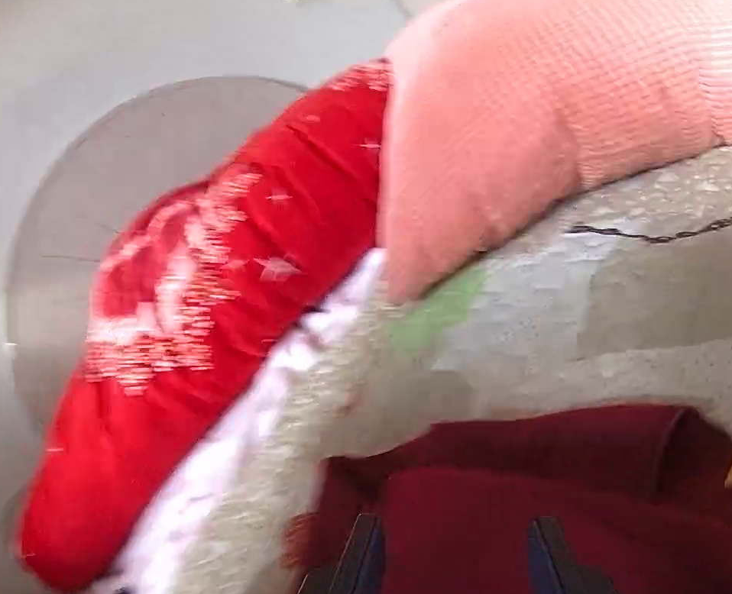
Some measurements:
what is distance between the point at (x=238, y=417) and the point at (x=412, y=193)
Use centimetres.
Taking depth into account, the point at (x=238, y=417) and the point at (x=412, y=193) are 28.0 centimetres apart.
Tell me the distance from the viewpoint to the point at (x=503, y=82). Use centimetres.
From the lens, the point at (x=503, y=82) is about 27.0 centimetres away.
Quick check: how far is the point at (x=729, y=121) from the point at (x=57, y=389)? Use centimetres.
The point at (x=729, y=121) and the point at (x=57, y=389) are 149.4 centimetres apart.
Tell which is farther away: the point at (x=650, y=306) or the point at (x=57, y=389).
Between the point at (x=57, y=389) and the point at (x=650, y=306), the one that lies farther from the camera is the point at (x=57, y=389).
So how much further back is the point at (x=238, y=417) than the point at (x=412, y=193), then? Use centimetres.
Along the optical axis, the point at (x=238, y=417) is offset behind the point at (x=412, y=193) by 13.6 centimetres.
